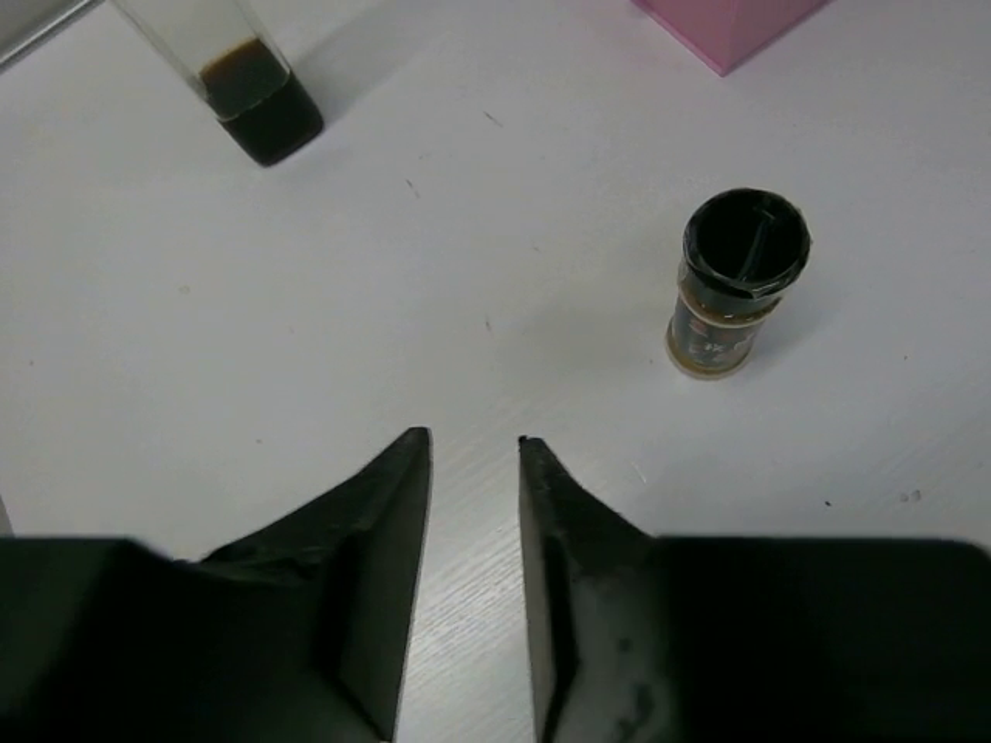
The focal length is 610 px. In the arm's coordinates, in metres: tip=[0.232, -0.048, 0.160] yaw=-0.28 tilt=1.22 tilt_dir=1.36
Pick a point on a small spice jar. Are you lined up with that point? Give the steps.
Small spice jar: at (748, 240)
Where the gripper would land if it went straight down: (546, 514)
Error right in the image ≈ 0.083 m
Error up in the image ≈ 0.078 m
Image right, in the arm's axes = (cos(yaw), sin(yaw)) = (cos(-0.28), sin(-0.28)) = (0.961, -0.276)
Image up, in the arm's axes = (-sin(yaw), cos(yaw)) = (0.276, 0.961)
Move = error right · image right + error up · image up = 0.083 · (0.961, -0.276) + 0.078 · (0.276, 0.961) = (0.101, 0.052) m
Target = tip + move = (0.232, -0.048) + (0.101, 0.052) = (0.333, 0.004) m
Distance to move = √(0.101² + 0.052²) = 0.114 m
Lined up (within 0.02 m)? 0.114 ≥ 0.02, so no
